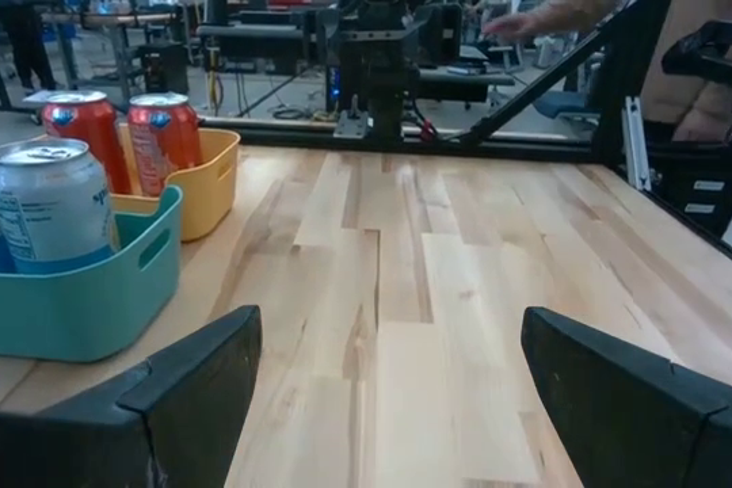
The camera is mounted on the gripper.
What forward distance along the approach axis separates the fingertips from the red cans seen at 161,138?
13.1 inches

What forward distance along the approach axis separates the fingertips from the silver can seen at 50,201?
6.3 inches

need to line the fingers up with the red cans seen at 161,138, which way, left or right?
left

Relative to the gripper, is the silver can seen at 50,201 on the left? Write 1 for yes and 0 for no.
1

